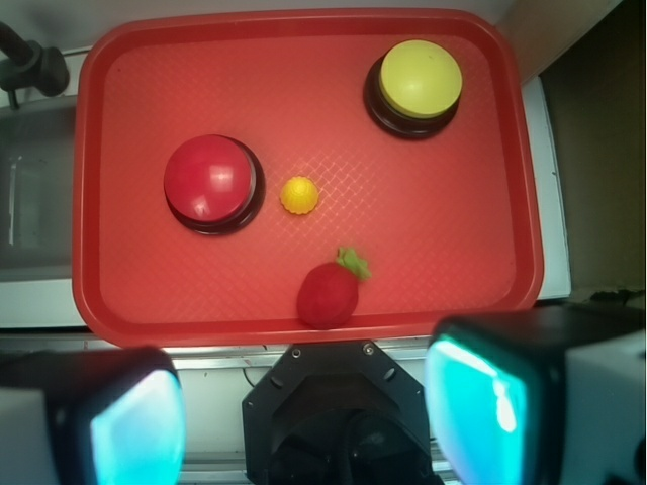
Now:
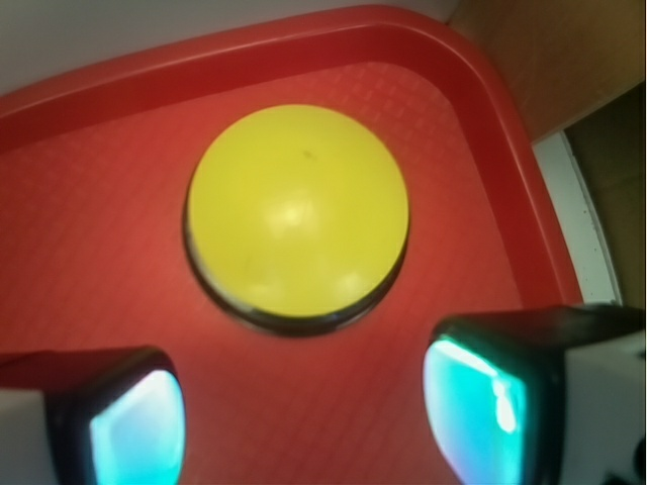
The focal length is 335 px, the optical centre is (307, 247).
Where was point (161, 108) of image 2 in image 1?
[361, 35]
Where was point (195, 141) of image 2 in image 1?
[374, 52]
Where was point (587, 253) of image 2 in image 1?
[544, 147]
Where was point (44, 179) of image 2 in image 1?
[306, 51]
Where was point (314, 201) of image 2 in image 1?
[429, 72]
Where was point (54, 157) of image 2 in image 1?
[311, 43]
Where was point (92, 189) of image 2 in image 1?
[327, 60]
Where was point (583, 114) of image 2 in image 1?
[541, 69]
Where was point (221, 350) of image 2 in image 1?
[369, 137]
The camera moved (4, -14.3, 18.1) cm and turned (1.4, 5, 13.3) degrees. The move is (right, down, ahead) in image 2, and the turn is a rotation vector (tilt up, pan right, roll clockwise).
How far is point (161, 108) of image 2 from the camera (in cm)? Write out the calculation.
Match in image 1: (361, 35)
Lens distortion: too large to triangulate
Estimated depth: about 14.0 cm
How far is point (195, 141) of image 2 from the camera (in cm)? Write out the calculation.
Match in image 1: (374, 52)
Lens distortion: small
Without the rotation = (374, 52) rotated by (-1.4, -5, -13.3) degrees = (299, 58)
Shift in x = 299 - 195 = 104 px
Pixels from centre = 299 - 307 = -8 px
Depth = (focal length * move right - pixels from centre * move ahead) / shift = (335 * 4 - (-8) * 18.1) / 104 = (1340 - (-144.8)) / 104 = 1484.8 / 104 = 14.3 cm
